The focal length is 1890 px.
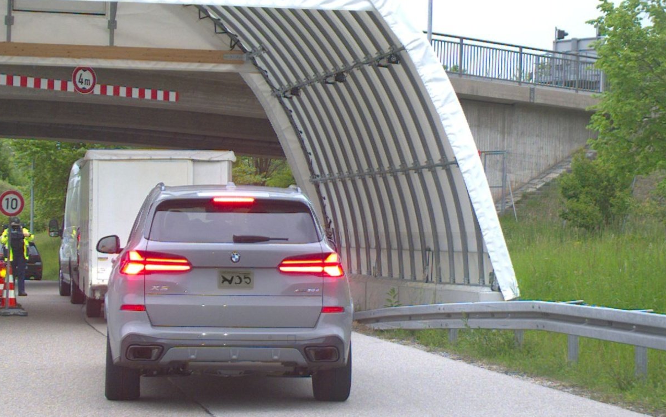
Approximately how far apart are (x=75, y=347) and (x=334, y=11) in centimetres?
1023

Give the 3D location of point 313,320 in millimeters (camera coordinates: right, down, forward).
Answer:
(-147, 853, 14531)

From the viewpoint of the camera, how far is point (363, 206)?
113 feet

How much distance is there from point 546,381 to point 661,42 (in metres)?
19.1

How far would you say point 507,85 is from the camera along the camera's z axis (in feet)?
181

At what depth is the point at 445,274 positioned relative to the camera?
29958 millimetres

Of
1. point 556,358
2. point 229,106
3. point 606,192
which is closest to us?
point 556,358

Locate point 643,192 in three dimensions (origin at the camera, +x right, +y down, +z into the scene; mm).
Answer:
(7352, -384, 44964)

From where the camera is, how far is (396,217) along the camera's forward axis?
3238 centimetres

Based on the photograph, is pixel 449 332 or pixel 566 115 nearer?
pixel 449 332

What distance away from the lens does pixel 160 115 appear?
56.0 metres

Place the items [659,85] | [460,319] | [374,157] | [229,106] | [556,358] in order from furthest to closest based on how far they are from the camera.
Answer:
[229,106] → [659,85] → [374,157] → [460,319] → [556,358]

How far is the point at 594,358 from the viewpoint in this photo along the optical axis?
19.1m

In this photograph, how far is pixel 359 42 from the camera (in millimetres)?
29927

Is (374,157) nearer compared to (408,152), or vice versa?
(408,152)

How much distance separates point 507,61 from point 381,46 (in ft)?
88.7

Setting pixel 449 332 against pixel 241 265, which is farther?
pixel 449 332

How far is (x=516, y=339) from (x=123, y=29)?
1586cm

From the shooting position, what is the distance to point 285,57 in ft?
115

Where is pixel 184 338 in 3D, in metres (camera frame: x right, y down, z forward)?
(-1.11, 0.97, 14.21)

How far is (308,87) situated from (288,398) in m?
19.1

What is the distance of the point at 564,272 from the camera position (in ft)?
89.7

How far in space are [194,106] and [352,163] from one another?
1789 centimetres
